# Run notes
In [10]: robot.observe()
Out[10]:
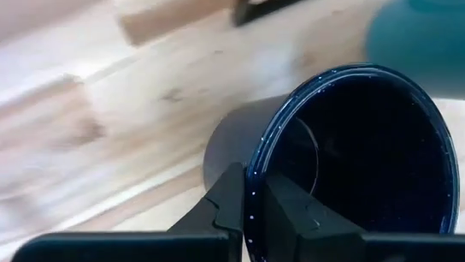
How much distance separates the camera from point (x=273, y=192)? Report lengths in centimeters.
7.8 cm
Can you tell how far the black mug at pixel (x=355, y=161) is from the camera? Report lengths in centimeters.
15.4 cm
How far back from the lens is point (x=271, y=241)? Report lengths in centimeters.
7.8 cm
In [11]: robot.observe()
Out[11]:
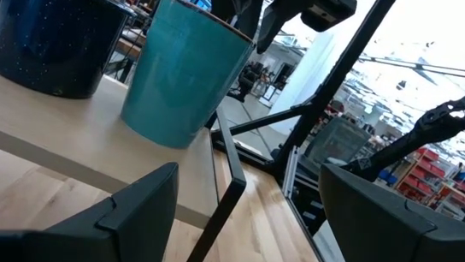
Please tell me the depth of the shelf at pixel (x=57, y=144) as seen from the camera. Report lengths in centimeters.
17.6 cm
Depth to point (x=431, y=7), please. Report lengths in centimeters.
340.6 cm
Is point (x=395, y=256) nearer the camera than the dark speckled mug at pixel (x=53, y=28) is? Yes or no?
yes
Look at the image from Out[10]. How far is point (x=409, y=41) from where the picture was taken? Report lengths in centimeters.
16.9 cm
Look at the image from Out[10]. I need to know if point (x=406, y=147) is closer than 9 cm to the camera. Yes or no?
no
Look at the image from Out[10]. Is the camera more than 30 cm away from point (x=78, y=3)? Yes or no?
no
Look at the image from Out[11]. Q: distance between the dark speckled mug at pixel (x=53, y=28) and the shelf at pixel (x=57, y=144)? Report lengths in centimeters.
9.3 cm
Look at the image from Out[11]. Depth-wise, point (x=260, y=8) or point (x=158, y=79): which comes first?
point (x=158, y=79)
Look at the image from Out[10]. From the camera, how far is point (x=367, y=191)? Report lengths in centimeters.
14.7 cm
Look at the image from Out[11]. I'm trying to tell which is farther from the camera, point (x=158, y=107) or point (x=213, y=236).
point (x=158, y=107)
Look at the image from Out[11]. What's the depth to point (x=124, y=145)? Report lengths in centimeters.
22.1 cm
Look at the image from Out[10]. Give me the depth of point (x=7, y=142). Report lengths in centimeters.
17.5 cm
